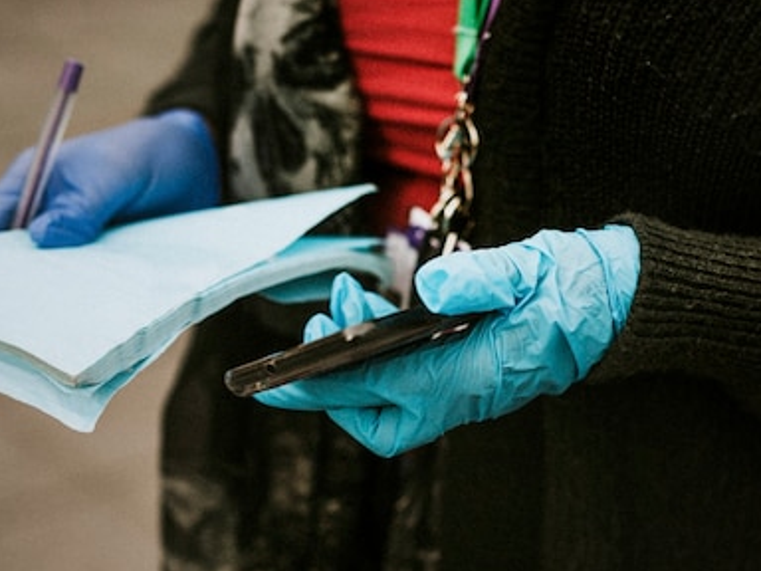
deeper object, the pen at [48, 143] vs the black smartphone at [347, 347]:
The pen.
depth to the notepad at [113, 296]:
104 centimeters.
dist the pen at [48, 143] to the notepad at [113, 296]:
18 centimeters.
